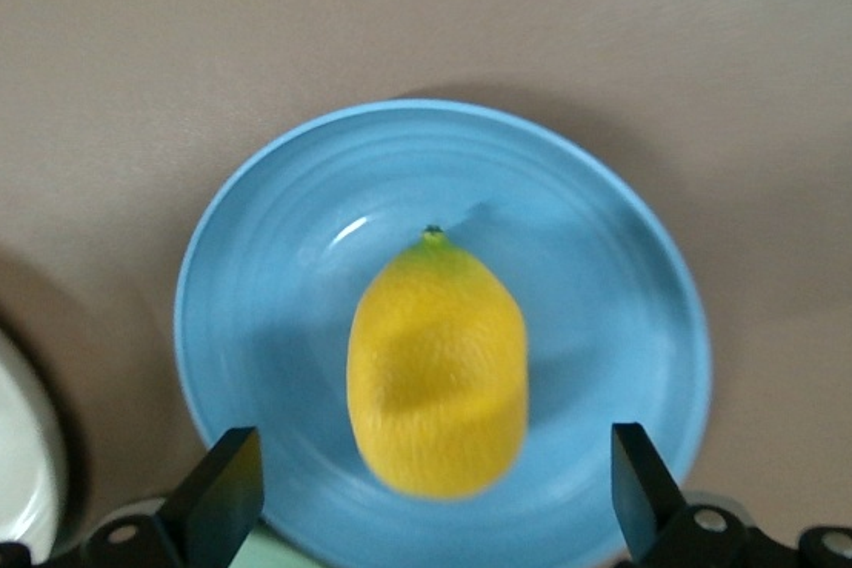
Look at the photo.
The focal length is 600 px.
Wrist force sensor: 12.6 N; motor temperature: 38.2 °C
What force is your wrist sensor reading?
My wrist force sensor reads 12.6 N.

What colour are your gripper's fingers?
My gripper's fingers are black.

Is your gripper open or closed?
Open

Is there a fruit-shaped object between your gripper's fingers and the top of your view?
Yes, there is a fruit-shaped object there.

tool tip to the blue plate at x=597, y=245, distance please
Distance is 8.7 centimeters.

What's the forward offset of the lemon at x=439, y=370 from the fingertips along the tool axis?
About 1.3 centimeters, forward only.

